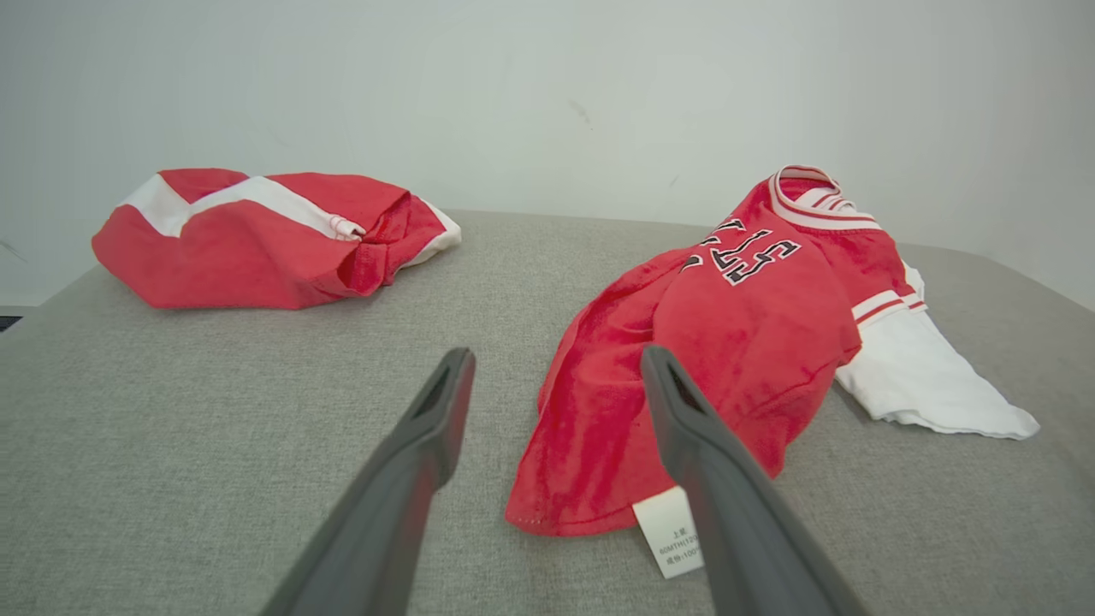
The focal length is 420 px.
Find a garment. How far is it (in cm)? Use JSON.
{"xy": [222, 238], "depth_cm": 24.7}
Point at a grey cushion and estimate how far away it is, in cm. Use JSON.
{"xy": [199, 420], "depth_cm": 18.7}
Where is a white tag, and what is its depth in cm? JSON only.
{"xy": [663, 512], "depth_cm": 16.6}
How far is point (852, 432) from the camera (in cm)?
21.6
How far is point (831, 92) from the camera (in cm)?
60.1
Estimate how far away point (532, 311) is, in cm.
26.9
